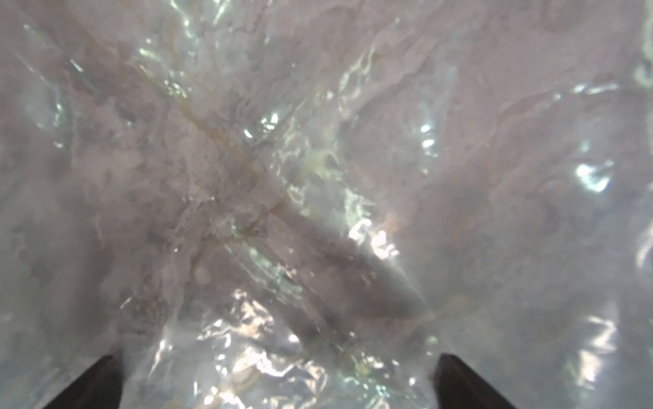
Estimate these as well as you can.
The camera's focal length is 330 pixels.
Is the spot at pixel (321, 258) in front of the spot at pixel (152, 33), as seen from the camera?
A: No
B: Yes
A: No
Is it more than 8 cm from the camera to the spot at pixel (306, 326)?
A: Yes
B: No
A: Yes
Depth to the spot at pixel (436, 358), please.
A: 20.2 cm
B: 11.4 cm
B: 11.4 cm
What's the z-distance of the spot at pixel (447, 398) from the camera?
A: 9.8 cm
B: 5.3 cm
A: 9.8 cm
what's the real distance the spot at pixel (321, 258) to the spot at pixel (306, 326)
2.1 cm
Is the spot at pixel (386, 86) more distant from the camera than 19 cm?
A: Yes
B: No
B: No
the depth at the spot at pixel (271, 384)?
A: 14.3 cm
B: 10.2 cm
B: 10.2 cm
